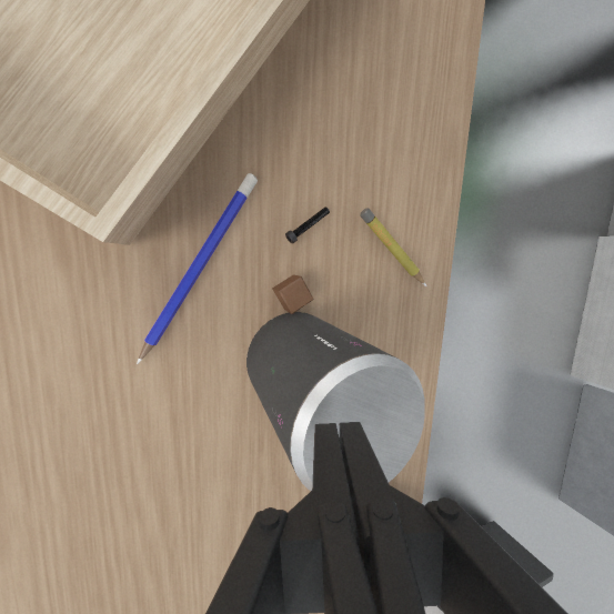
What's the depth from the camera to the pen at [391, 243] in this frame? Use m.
0.240
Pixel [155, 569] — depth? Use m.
0.221
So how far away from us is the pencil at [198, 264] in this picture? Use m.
0.188
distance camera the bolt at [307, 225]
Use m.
0.211
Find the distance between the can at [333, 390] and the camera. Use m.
0.121
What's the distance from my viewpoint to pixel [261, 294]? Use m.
0.215
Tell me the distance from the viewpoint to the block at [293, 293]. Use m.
0.203
